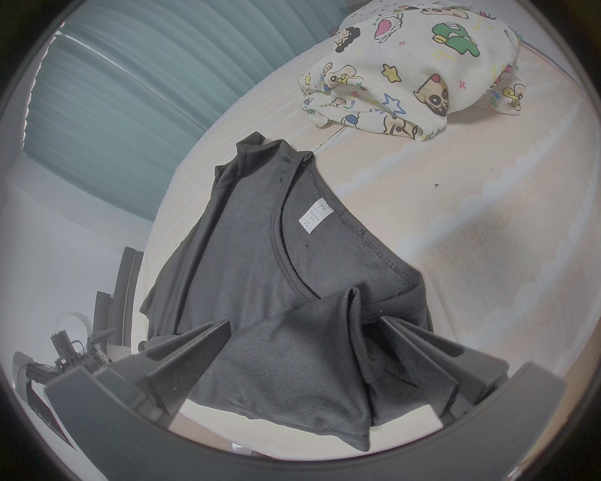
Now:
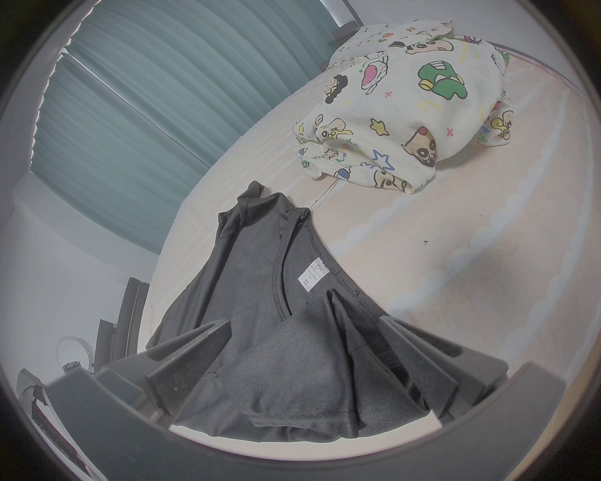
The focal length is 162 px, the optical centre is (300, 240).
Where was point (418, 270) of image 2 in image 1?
[429, 211]
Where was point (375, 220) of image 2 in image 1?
[384, 163]
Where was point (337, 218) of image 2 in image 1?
[343, 161]
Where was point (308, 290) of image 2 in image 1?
[309, 232]
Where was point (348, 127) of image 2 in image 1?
[359, 73]
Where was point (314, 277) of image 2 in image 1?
[316, 217]
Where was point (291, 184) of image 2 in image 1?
[294, 133]
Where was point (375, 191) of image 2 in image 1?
[384, 137]
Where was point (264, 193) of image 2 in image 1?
[264, 143]
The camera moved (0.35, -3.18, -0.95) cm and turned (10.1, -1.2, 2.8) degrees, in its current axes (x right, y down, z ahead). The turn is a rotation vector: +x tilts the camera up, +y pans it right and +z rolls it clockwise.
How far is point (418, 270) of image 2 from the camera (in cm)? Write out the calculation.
In image 1: (429, 211)
Lens distortion: too large to triangulate
Depth by eye ≈ 11.1 cm
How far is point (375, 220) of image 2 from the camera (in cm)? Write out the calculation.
In image 1: (384, 163)
Lens distortion: too large to triangulate
Depth by eye ≈ 15.2 cm
